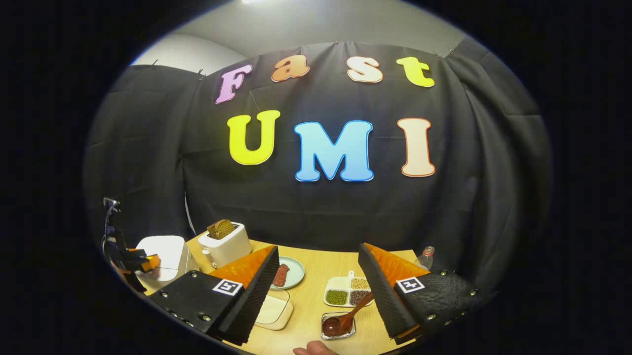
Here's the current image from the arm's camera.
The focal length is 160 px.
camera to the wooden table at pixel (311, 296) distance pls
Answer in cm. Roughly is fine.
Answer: It's 37 cm away.
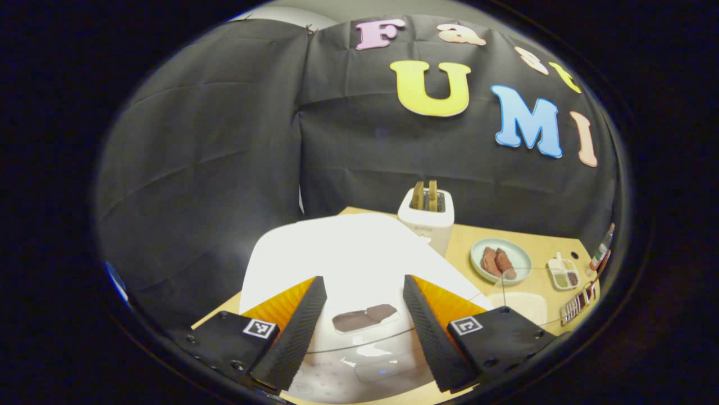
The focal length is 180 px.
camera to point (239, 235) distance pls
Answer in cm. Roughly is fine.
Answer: It's 66 cm away.
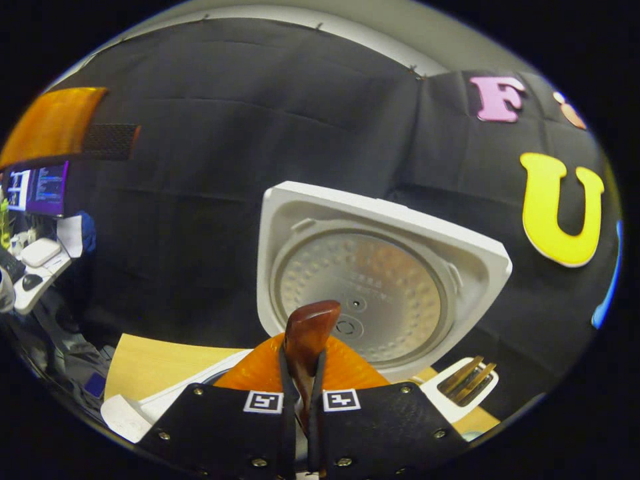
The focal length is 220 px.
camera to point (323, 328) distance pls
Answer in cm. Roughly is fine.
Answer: It's 10 cm away.
